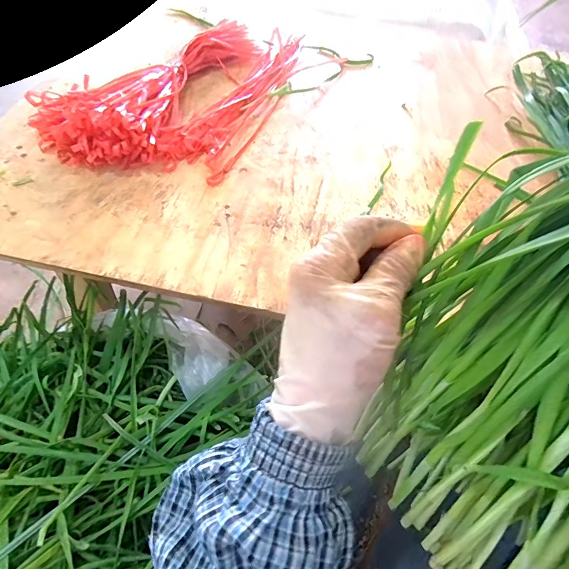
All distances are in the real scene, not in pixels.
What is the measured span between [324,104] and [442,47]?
0.918ft

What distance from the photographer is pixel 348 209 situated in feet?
1.32

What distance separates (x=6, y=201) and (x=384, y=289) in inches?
15.79

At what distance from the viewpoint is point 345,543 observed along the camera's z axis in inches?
6.86

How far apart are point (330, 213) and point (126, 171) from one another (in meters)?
0.23

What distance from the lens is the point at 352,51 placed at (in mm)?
1143

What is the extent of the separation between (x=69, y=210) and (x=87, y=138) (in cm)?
8.3

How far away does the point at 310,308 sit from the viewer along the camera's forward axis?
173mm

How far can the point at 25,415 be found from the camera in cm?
37.5

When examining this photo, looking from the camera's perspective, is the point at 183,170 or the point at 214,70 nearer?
the point at 183,170

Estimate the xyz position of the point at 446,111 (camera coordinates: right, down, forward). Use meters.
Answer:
(0.230, -0.246, 0.524)

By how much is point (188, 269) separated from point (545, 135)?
0.50 metres

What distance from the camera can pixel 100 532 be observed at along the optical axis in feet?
1.04

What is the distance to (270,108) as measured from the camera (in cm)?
49.1

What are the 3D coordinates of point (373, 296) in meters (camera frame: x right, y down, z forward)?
(0.041, 0.005, 0.169)

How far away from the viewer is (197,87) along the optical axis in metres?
0.51

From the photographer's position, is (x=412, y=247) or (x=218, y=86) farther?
(x=218, y=86)

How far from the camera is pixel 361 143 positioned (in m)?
0.47

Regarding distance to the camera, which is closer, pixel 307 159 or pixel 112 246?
pixel 112 246

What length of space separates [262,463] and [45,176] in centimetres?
39.7

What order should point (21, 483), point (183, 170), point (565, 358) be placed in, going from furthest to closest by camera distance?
point (183, 170)
point (21, 483)
point (565, 358)

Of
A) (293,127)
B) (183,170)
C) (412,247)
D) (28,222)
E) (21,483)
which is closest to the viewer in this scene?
(412,247)

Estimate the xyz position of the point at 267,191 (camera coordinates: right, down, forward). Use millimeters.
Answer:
(-19, -103, 408)
